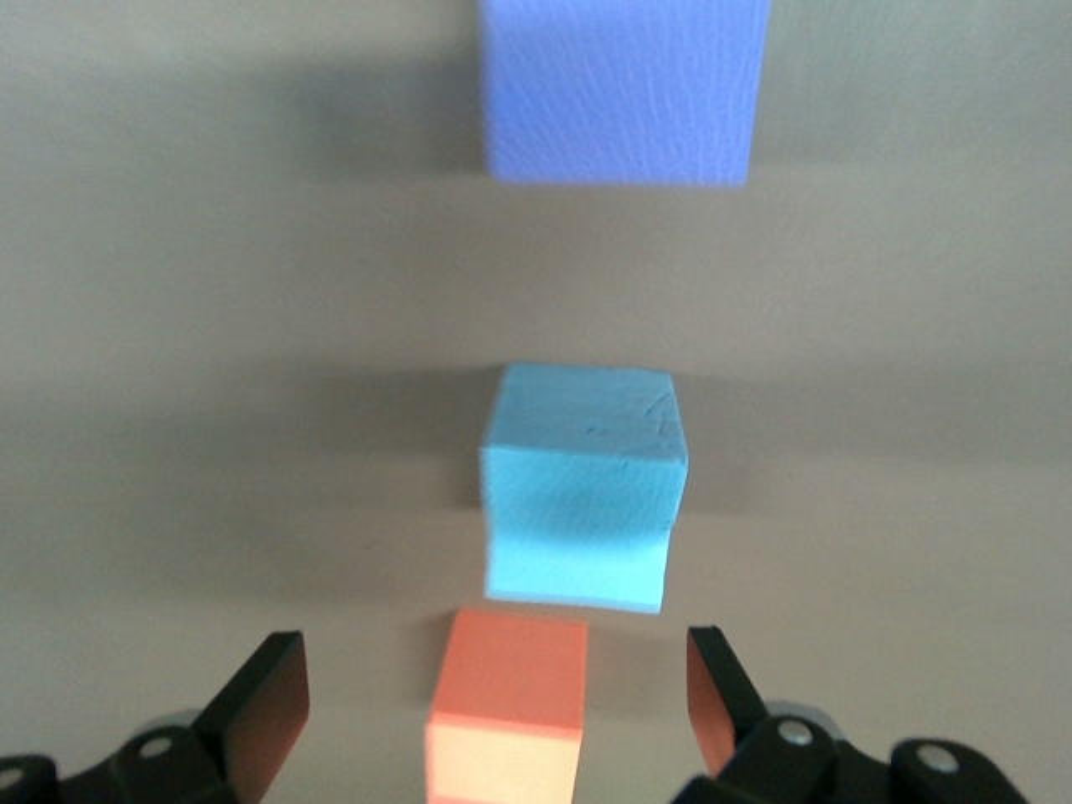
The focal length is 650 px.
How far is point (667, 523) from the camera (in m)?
0.197
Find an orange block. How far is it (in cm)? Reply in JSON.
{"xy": [505, 729], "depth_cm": 26.2}
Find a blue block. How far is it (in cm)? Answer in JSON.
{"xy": [582, 456], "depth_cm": 19.0}
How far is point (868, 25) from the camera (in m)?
0.186
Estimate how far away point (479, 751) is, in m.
0.266
